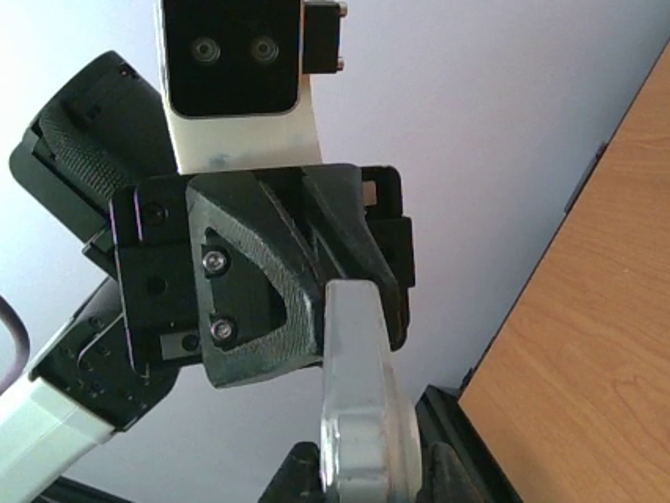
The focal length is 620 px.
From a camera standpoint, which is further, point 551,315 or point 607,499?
point 551,315

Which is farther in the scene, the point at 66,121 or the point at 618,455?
the point at 618,455

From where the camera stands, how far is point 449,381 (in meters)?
0.728

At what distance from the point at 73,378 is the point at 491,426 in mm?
387

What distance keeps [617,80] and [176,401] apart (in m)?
0.611

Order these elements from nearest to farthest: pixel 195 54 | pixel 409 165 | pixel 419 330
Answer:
pixel 195 54 → pixel 409 165 → pixel 419 330

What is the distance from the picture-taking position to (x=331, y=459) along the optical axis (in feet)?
0.251

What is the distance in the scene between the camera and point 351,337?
3.87 inches

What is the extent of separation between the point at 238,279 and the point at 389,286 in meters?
0.061

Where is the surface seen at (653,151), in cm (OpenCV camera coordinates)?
(27.9, -8.8, 52.4)

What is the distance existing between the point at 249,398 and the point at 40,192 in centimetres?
48.3

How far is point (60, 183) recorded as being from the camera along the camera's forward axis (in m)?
0.265

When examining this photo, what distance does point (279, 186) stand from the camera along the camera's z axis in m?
0.200

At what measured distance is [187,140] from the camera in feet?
0.661

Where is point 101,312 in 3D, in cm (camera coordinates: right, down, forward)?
(-11.0, 2.9, 29.5)

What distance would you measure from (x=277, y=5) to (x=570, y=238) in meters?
0.473

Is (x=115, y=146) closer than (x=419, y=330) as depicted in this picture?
Yes

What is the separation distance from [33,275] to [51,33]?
0.241 m

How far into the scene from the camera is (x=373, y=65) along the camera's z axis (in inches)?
25.28

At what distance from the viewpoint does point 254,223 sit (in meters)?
0.160

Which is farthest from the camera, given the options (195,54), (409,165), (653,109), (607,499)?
(409,165)

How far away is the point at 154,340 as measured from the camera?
20.8cm

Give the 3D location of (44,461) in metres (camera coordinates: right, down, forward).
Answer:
(-0.162, 0.117, 0.348)
